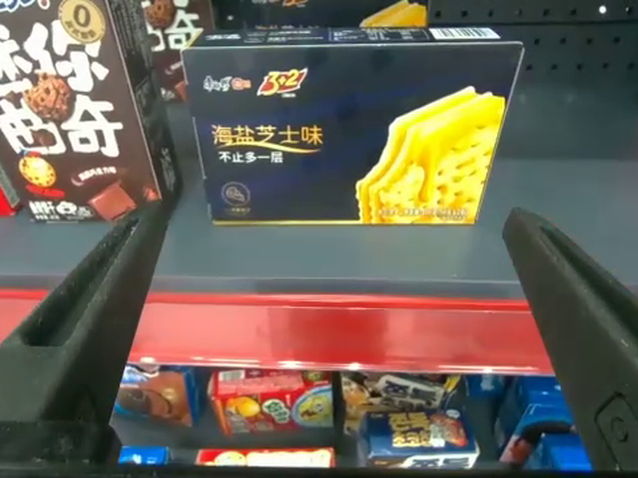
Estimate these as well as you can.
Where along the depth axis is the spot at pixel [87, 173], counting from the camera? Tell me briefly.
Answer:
It's about 0.25 metres away.
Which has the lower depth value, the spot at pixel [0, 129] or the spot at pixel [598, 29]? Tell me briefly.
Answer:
The spot at pixel [0, 129] is closer.
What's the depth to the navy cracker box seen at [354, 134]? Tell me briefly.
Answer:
0.23 metres from the camera.
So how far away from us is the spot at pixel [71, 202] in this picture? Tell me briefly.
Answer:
Roughly 0.26 metres.
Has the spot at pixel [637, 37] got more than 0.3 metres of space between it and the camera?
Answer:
Yes.
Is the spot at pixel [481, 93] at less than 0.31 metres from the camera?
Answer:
Yes.
